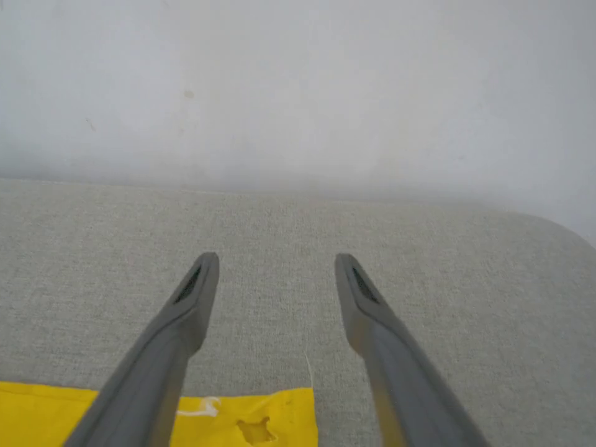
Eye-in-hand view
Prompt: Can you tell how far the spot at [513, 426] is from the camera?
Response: 191 millimetres

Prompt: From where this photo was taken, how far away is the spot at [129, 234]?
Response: 247 millimetres

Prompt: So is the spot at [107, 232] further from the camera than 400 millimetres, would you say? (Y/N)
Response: N

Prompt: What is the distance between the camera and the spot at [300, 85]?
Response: 301 millimetres

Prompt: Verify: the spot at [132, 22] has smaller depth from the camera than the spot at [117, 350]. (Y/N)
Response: N

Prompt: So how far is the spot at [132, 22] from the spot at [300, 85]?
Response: 159 millimetres

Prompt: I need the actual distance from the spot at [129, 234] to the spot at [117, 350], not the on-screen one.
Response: 98 millimetres

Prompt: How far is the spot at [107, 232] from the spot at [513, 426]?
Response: 320 millimetres

